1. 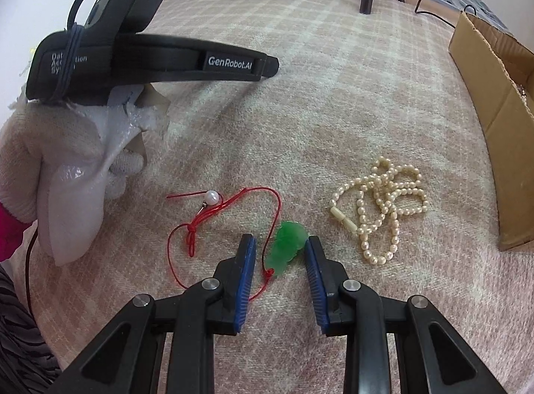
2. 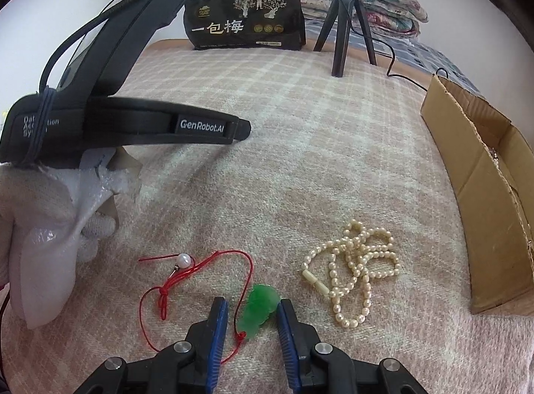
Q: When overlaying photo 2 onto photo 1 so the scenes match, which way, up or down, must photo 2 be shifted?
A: up
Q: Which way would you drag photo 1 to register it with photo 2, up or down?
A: down
